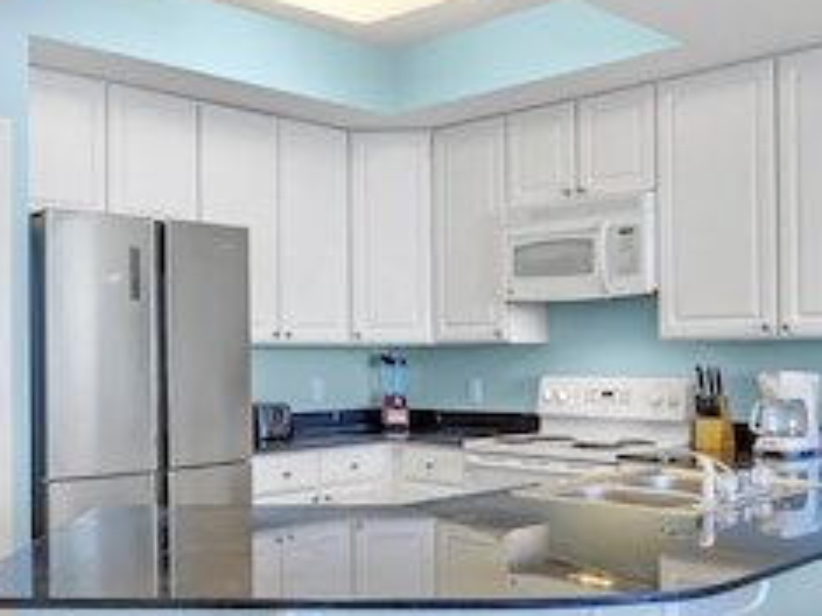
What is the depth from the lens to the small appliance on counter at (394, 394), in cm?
541.4
